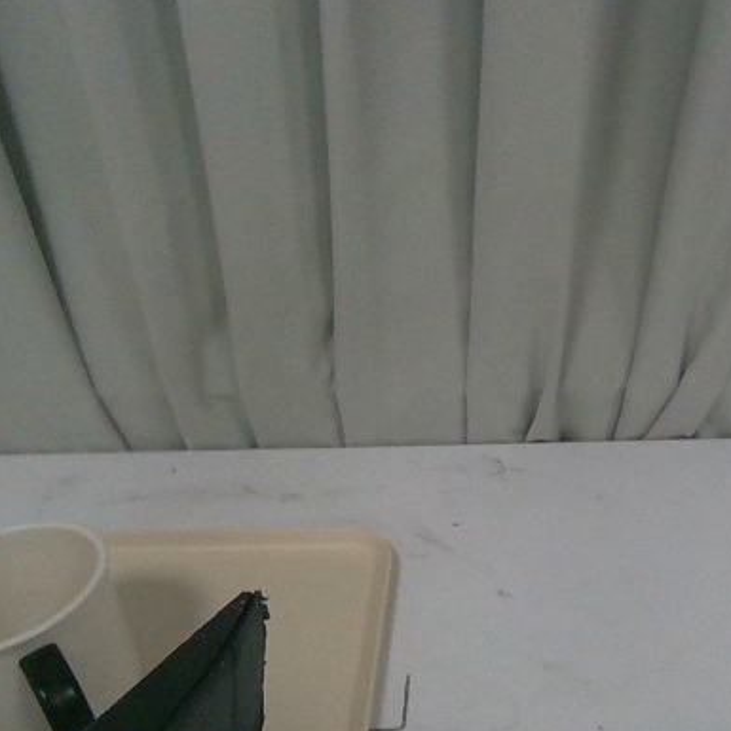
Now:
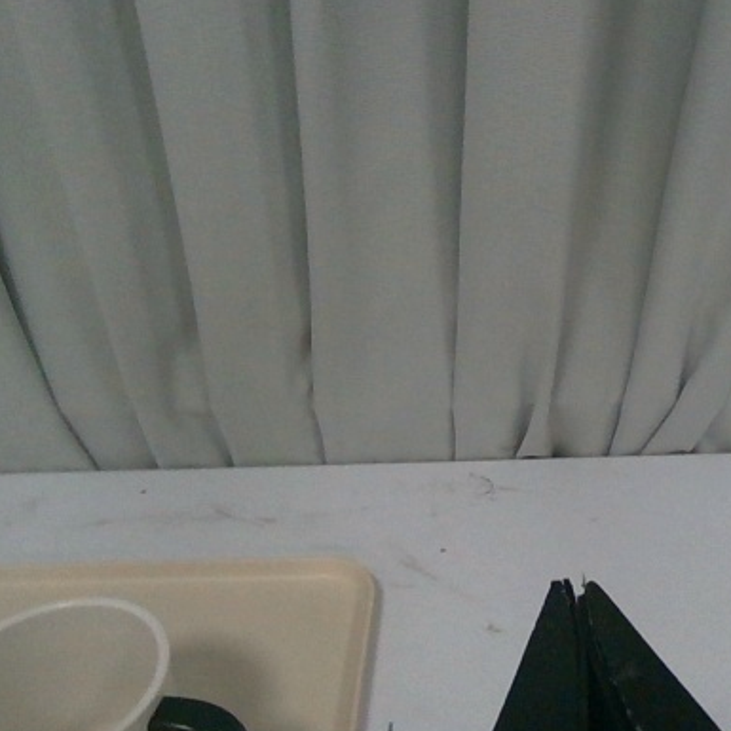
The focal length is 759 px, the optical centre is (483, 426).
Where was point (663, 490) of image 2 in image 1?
[665, 472]
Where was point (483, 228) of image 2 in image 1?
[495, 221]
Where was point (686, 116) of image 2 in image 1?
[684, 116]
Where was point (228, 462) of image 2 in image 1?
[253, 444]
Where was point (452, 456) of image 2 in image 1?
[465, 439]
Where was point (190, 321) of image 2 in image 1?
[221, 309]
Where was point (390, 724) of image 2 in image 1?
[407, 676]
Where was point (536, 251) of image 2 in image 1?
[545, 242]
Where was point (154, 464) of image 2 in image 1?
[184, 445]
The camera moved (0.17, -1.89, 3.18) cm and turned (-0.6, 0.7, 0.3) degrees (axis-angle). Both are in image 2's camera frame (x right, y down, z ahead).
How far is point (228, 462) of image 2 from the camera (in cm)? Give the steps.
Same point in image 1: (253, 444)
Lens distortion: small
With the camera's turn undone = (253, 444) rotated by (0.6, -0.7, -0.3) degrees = (243, 437)
Shift in y = 437 − 462 = -25 px
Pixels from centre = 437 − 426 = 11 px
Depth = (focal length × move down − pixels from centre × move ahead) / shift = (759 × (-1.89) − 11 × 3.18) / (-25) = (-1434.51 − 34.98) / (-25) = -1469.49 / (-25) = 58.8 cm
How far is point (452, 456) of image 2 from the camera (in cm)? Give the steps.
Same point in image 1: (465, 439)
Lens distortion: small
With the camera's turn undone = (465, 439) rotated by (0.6, -0.7, -0.3) degrees = (456, 431)
Shift in y = 431 − 456 = -25 px
Pixels from centre = 431 − 426 = 5 px
Depth = (focal length × move down − pixels from centre × move ahead) / shift = (759 × (-1.89) − 5 × 3.18) / (-25) = (-1434.51 − 15.9) / (-25) = -1450.41 / (-25) = 58.0 cm
